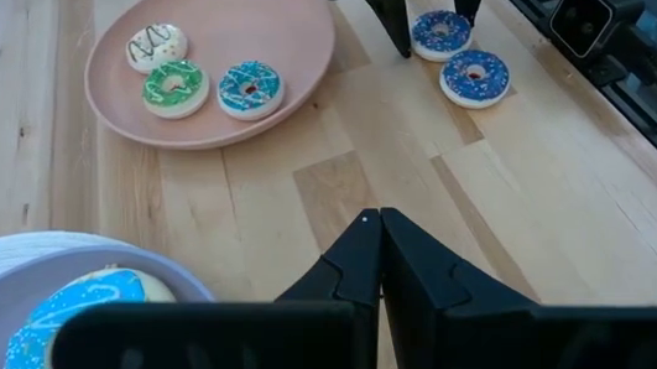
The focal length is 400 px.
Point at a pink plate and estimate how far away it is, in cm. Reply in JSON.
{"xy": [250, 16], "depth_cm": 35.7}
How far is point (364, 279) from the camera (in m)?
0.067
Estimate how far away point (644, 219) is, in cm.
23.9
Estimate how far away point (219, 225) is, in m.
0.257
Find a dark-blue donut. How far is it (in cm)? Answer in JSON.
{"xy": [439, 42], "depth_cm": 31.4}
